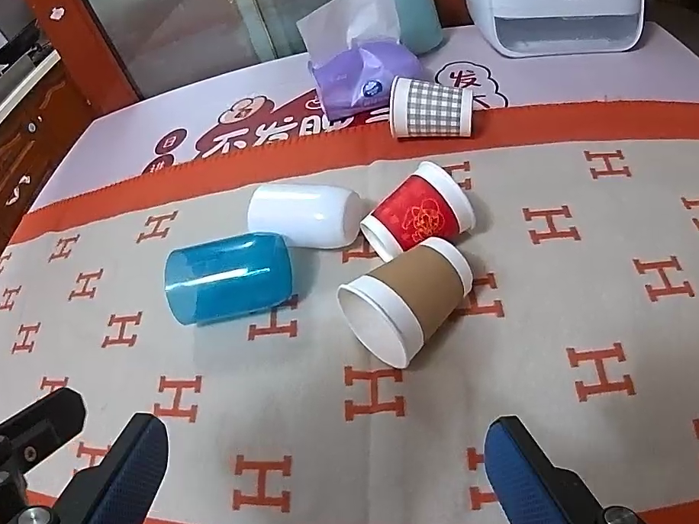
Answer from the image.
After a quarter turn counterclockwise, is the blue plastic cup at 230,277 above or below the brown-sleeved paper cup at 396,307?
below
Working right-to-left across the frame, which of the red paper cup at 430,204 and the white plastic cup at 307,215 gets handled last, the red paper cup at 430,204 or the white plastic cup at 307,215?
the white plastic cup
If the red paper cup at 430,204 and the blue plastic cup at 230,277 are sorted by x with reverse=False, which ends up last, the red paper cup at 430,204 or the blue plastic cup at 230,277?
the red paper cup
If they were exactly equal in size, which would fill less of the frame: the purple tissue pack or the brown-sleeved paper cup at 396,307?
the purple tissue pack
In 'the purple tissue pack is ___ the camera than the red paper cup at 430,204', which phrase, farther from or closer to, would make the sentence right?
farther from
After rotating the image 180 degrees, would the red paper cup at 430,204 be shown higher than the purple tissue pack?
yes
